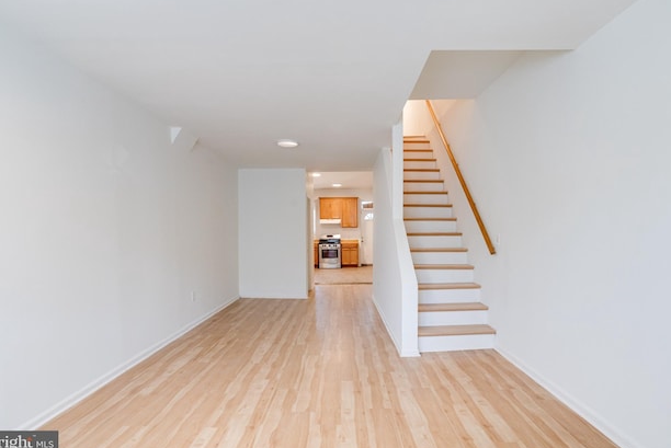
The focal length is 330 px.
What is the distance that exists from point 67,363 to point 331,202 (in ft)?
27.7

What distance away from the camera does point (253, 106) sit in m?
2.73

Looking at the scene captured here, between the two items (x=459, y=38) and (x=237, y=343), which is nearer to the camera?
(x=459, y=38)

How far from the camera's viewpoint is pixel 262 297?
218 inches

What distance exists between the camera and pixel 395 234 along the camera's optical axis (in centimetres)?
339

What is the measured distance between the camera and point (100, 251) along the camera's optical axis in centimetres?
234

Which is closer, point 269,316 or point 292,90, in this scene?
point 292,90

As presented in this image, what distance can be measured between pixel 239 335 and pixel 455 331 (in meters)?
2.20

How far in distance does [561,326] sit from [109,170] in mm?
3358

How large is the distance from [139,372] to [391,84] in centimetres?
292

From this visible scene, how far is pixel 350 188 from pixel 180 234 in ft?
23.0

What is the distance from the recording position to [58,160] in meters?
2.01

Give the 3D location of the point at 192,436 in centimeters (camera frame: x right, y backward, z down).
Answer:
(-79, -183, 117)

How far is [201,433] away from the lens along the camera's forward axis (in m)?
1.86

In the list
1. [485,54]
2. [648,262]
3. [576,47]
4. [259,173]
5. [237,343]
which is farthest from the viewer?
[259,173]

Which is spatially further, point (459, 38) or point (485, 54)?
point (485, 54)

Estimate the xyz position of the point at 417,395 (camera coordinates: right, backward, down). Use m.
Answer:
(0.56, -2.27, 1.18)

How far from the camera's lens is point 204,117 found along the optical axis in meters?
3.02

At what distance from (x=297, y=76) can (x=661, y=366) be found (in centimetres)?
248

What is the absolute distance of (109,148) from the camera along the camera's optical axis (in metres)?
2.45

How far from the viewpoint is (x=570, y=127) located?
2090 mm

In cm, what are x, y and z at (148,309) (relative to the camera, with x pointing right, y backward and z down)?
(-165, -292, 75)

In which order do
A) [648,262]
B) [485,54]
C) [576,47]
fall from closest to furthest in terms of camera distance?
1. [648,262]
2. [576,47]
3. [485,54]
